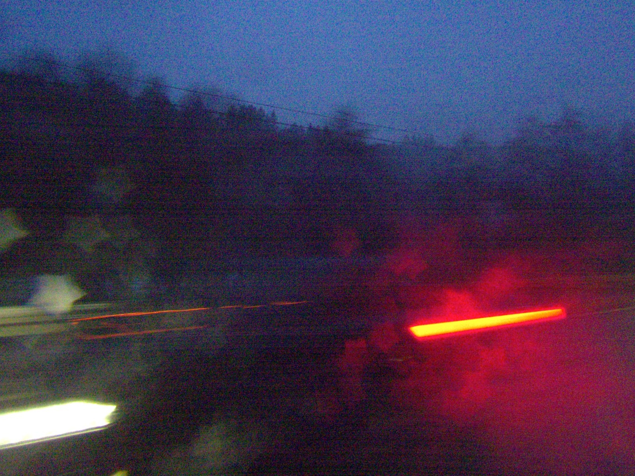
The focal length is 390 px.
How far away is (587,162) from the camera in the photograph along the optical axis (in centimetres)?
3630

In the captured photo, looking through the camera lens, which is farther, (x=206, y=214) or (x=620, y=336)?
(x=206, y=214)

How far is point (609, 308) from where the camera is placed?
8111 mm

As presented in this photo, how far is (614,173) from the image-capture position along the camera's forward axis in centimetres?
3492

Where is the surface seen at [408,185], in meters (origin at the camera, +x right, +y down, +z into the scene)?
(15.88, -8.69, 67.07)

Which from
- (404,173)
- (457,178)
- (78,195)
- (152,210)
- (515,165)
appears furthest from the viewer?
(404,173)

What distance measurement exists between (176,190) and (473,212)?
1099 inches

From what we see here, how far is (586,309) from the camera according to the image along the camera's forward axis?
8.21m

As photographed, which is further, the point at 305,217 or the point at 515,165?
the point at 515,165

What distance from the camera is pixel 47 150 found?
25.4 meters

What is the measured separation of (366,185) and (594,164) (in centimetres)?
2596

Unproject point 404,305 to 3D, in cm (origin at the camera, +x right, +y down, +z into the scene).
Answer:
(72, 53, 318)

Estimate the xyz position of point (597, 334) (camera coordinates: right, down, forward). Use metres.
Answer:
(4.45, 1.48, 5.95)

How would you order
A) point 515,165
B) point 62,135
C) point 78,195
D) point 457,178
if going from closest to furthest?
point 62,135 → point 78,195 → point 515,165 → point 457,178

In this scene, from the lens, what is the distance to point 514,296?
3.45 meters

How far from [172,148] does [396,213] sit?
51.8 ft

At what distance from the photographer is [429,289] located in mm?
3153

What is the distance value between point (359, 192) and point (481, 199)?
31.0 metres

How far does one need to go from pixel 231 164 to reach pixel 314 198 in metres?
10.3

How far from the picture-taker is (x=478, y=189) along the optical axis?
5364cm

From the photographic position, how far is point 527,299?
3.50 metres

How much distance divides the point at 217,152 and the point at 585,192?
105ft

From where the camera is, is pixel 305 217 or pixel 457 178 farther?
pixel 457 178
